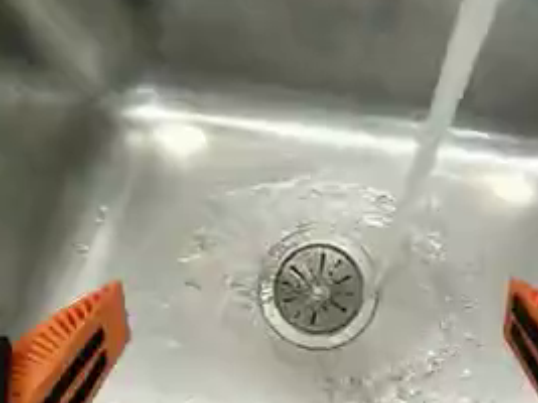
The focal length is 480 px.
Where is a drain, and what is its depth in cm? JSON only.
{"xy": [319, 303], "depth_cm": 44.5}
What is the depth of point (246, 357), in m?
0.43
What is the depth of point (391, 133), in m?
0.47
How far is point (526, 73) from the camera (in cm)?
38.9
